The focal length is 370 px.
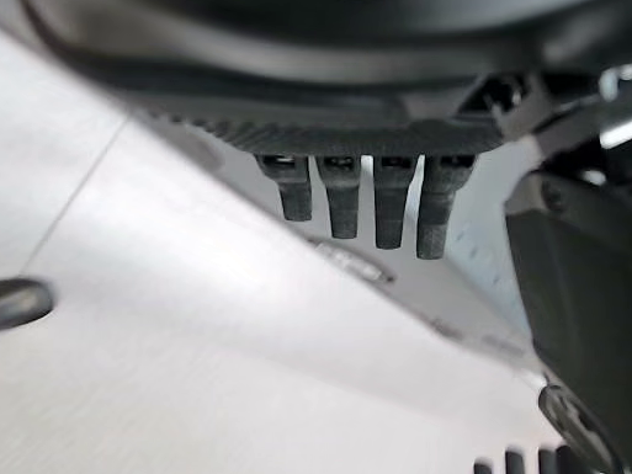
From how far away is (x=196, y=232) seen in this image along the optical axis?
66.9 centimetres

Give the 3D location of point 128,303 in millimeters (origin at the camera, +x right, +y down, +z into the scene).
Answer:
(-291, 107, 622)

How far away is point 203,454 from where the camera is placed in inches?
28.14

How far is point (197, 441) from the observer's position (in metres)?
0.706

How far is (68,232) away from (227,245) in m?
0.225

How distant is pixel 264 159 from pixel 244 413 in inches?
29.73

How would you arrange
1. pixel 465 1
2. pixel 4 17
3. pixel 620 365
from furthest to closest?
pixel 4 17 → pixel 620 365 → pixel 465 1

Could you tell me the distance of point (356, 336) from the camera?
0.941m

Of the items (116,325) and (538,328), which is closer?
(538,328)

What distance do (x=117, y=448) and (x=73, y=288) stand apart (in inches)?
11.01

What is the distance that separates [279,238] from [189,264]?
176 mm

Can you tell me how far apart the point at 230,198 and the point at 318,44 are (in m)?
0.663

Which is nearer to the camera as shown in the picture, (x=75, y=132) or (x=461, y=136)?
(x=461, y=136)

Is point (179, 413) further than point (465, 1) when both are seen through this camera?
Yes

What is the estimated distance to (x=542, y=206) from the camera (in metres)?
0.068

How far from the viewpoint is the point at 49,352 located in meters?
0.573

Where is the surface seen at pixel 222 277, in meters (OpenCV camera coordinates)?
(-0.168, 0.075, 0.701)

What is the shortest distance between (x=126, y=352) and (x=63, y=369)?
0.081 meters

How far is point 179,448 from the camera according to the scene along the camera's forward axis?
2.259 feet

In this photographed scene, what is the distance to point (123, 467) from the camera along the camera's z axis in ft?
2.098

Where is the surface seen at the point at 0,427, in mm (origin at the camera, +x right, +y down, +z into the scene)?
(-433, 265, 544)

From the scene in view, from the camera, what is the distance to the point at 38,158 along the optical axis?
548 mm

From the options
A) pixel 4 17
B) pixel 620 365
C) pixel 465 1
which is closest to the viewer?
pixel 465 1
